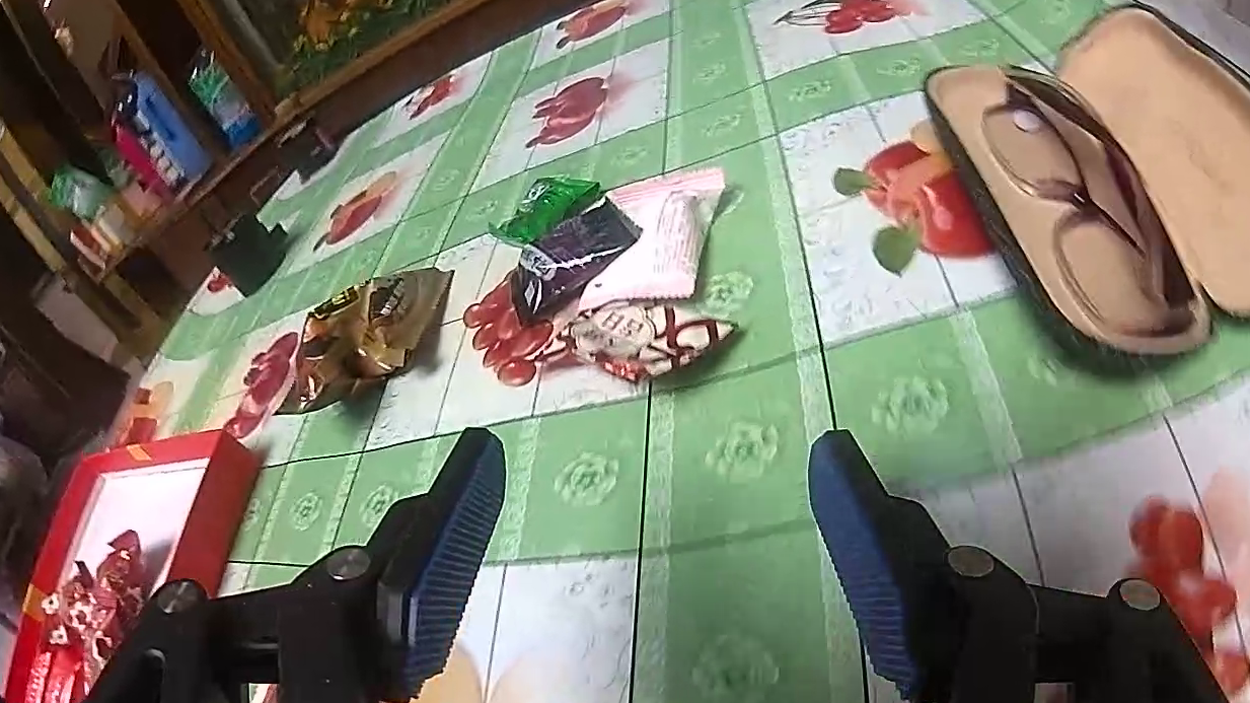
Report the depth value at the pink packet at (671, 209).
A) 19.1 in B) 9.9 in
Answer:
B
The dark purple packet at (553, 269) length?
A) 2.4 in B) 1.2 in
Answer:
A
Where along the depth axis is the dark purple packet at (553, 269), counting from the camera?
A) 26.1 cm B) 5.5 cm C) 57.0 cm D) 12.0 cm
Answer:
A
